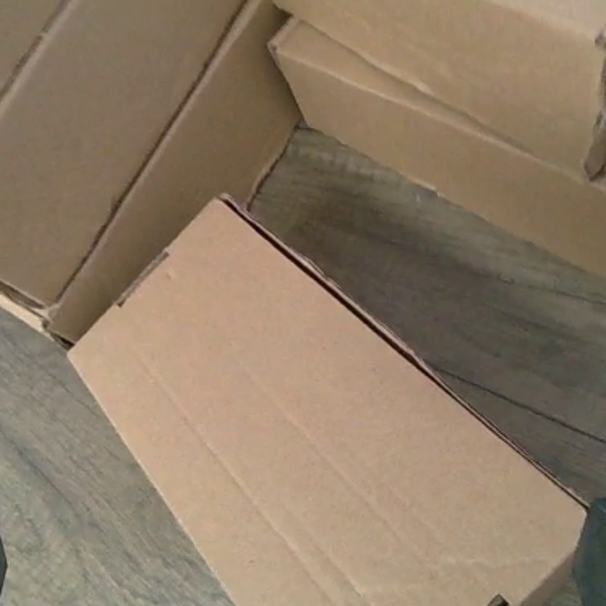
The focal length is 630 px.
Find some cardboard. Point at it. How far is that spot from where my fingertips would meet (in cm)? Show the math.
Where the fingertips would meet: at (289, 539), depth ≈ 9.5 cm
Cardboard: at (363, 517), depth ≈ 18.3 cm
Ahead = object depth - fingertip depth = 18.3 - 9.5 = 8.8 cm
Right of the fingertips ≈ 2.3 cm
Down from the fingertips ≈ 2.6 cm
Total distance = √(ahead² + right² + down²) = √(8.8² + 2.3² + 2.6²) = 9.5 cm
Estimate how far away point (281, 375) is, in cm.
21.5
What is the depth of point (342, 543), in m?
0.18
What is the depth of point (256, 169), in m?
0.32
